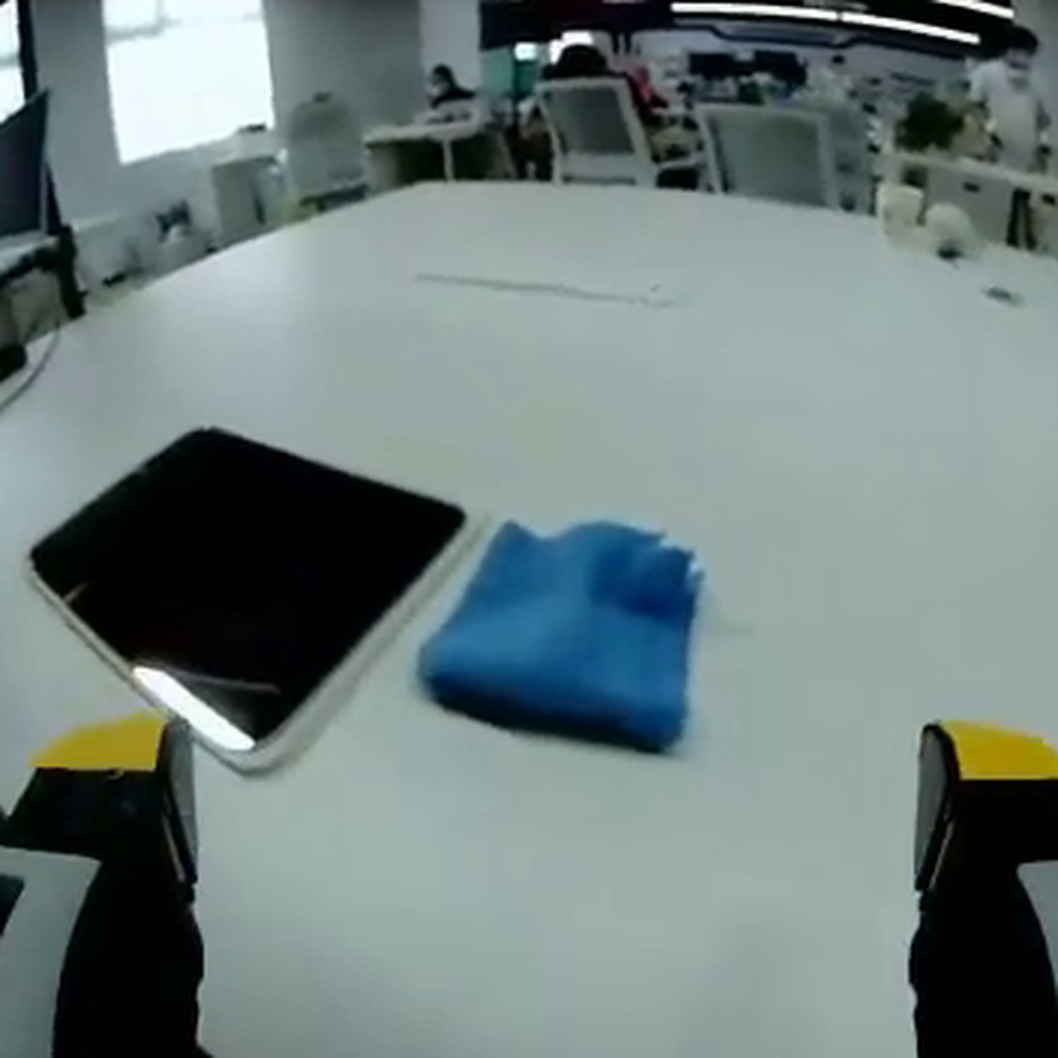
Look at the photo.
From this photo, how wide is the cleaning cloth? 90mm.
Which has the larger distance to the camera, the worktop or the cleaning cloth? The worktop.
